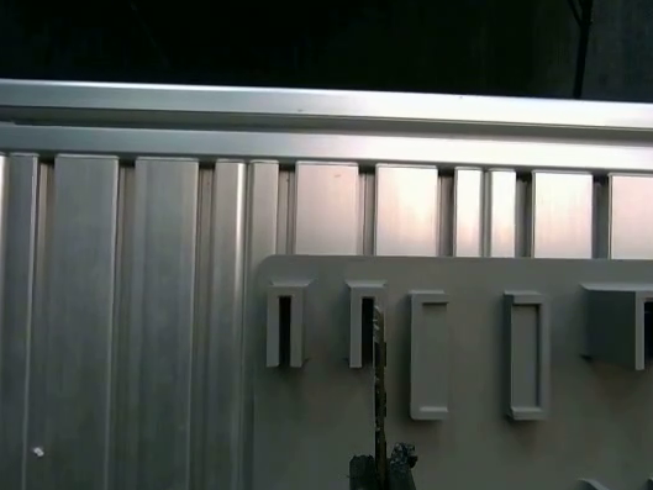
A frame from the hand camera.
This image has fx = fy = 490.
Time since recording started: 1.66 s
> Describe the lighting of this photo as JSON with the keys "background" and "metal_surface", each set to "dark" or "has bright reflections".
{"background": "dark", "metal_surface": "has bright reflections"}
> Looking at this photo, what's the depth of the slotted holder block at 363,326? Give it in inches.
From the lens, the slotted holder block at 363,326 is about 8.8 inches away.
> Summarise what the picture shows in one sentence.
A grey board with several raised, slotted holders lies on a ribbed silver metal surface, with a thin dark tool reaching in from the bottom and a dark background beyond.
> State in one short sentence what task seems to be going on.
A thin tool or gripper part appears to be lined up with a slotted holder on a grey board, perhaps to insert or remove something.
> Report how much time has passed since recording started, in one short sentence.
1.66 s have passed since recording started.
